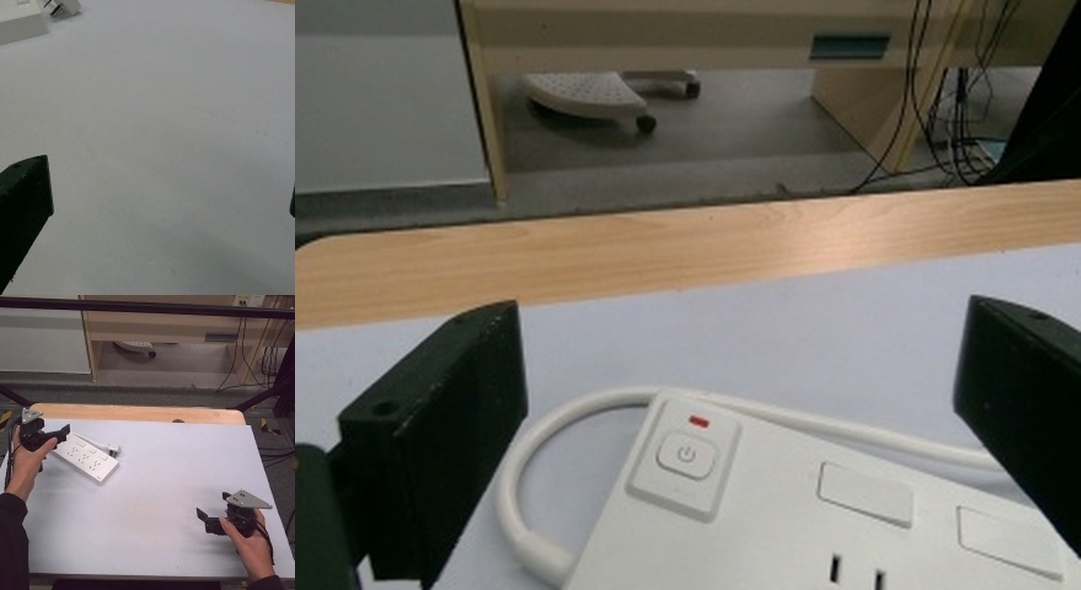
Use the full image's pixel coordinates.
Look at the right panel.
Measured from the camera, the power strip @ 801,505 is 16.7 cm away.
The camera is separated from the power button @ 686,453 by 17.4 cm.
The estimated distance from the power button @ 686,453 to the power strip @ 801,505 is 4.0 cm.
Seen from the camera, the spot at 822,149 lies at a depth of 176.4 cm.
